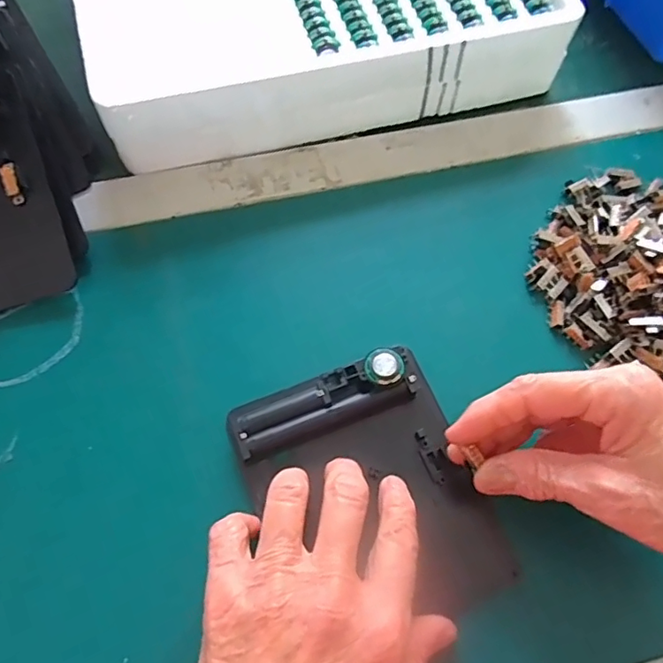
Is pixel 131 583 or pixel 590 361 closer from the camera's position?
pixel 131 583

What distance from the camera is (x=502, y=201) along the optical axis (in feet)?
1.165

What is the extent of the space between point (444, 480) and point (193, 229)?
0.212 metres

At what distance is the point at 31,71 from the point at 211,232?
15.8 cm

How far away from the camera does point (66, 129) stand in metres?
0.352

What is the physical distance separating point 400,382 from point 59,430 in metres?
0.183

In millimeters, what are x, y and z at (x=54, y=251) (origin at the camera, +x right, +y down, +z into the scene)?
(-160, -46, 309)

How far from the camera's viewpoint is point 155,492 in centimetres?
27.1

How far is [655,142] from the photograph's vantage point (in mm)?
381

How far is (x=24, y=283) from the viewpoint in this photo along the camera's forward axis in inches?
12.11

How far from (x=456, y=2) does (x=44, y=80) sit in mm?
280

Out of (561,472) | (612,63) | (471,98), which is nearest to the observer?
(561,472)

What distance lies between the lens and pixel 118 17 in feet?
1.114

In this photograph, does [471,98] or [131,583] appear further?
[471,98]

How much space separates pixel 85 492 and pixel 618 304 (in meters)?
0.306

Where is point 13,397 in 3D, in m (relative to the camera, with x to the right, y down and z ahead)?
(-0.172, 0.036, 0.289)

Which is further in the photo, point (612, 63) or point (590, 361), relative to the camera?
point (612, 63)

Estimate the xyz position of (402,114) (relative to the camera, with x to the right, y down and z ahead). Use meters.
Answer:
(0.050, -0.154, 0.379)

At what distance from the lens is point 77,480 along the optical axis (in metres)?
0.274

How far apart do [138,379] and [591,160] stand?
334 mm

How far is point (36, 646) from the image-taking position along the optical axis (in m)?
0.244

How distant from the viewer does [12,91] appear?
31.0 centimetres

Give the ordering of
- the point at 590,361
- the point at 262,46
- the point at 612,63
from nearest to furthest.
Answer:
the point at 590,361 → the point at 262,46 → the point at 612,63
